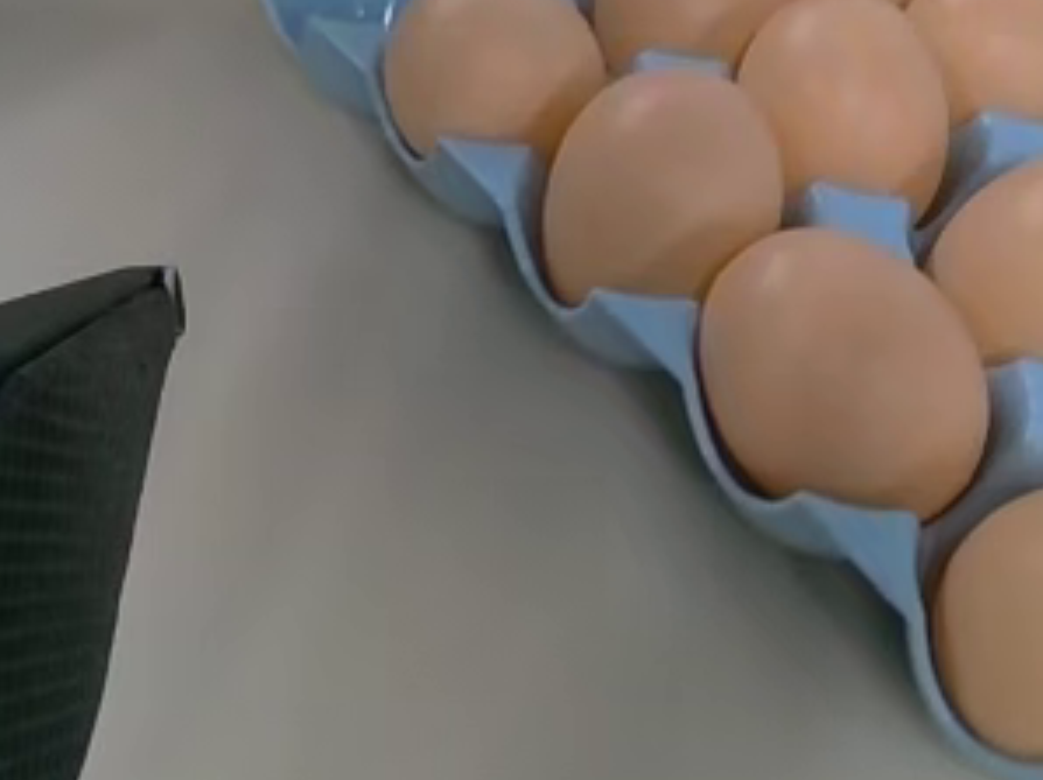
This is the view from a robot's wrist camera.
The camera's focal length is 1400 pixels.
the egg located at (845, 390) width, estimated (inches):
1.8
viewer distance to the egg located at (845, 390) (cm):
21.2
